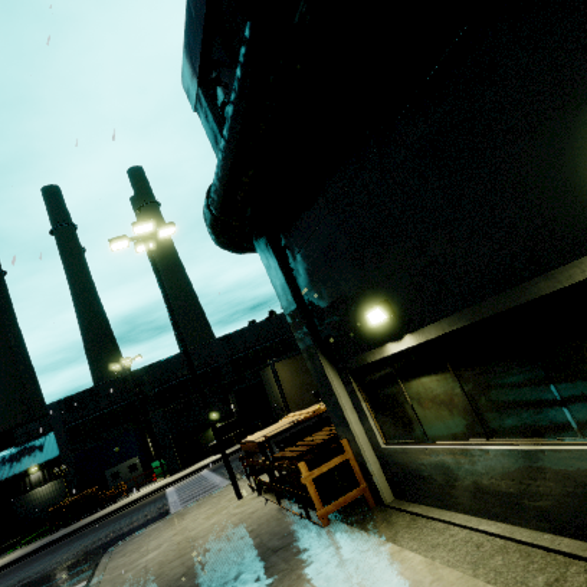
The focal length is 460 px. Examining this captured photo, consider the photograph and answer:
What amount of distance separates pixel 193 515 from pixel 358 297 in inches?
495

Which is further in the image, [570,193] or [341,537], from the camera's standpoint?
[341,537]

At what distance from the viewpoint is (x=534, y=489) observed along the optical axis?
5551 millimetres

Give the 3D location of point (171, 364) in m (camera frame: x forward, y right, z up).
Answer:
(47.77, -12.34, -7.01)

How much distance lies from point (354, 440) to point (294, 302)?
118 inches

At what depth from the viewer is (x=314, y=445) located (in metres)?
11.3

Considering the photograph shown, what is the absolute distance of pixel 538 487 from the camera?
17.9 ft

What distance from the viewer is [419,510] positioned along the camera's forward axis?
319 inches

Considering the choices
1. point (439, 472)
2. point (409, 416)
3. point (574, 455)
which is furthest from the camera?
point (409, 416)

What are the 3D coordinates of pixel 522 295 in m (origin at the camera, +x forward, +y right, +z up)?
(4.64, 2.31, 0.00)

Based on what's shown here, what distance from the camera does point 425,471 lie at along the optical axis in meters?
7.73

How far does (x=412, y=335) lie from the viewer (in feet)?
21.9

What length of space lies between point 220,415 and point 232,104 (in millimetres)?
36261

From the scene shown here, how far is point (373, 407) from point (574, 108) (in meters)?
6.58

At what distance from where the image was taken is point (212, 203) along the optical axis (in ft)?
29.7

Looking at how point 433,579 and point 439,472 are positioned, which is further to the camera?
point 439,472

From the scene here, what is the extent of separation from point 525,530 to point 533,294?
3.22m

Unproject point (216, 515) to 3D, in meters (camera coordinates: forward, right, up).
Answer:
(14.90, -2.36, -6.73)

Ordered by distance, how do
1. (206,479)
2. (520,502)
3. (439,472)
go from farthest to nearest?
1. (206,479)
2. (439,472)
3. (520,502)

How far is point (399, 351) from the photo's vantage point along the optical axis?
7.27 meters

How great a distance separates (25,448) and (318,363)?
49295mm

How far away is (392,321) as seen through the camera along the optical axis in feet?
23.1

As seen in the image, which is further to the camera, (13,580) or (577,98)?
(13,580)
